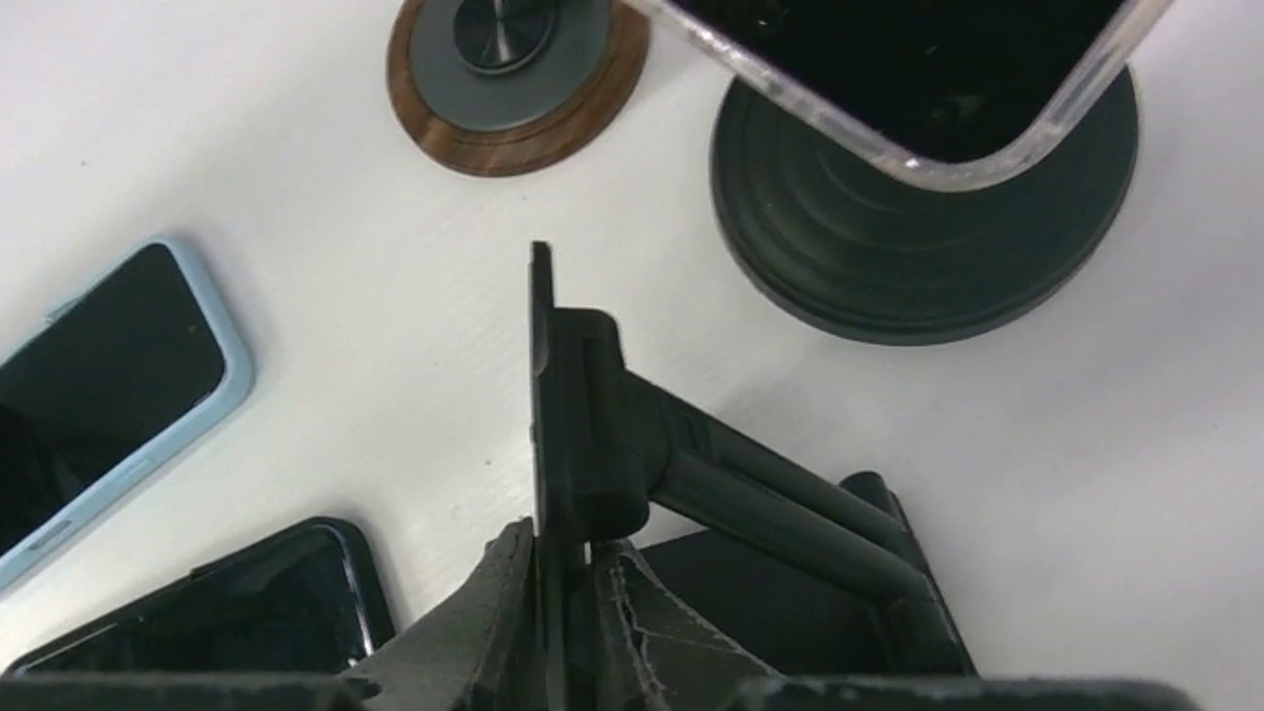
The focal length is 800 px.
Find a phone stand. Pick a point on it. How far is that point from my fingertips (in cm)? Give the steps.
Where the fingertips would meet: at (563, 537), depth ~ 15.0 cm
Phone stand: at (513, 69), depth ~ 26.1 cm
Forward = object depth - fingertip depth = 26.1 - 15.0 = 11.1 cm
Right of the fingertips ~ -1.7 cm
Down from the fingertips ~ -14.1 cm
Total distance = sqrt(forward**2 + right**2 + down**2) = sqrt(11.1**2 + (-1.7)**2 + (-14.1)**2) = 18.0 cm
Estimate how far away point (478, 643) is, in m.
0.088
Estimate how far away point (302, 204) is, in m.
0.289
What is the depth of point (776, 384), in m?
0.231
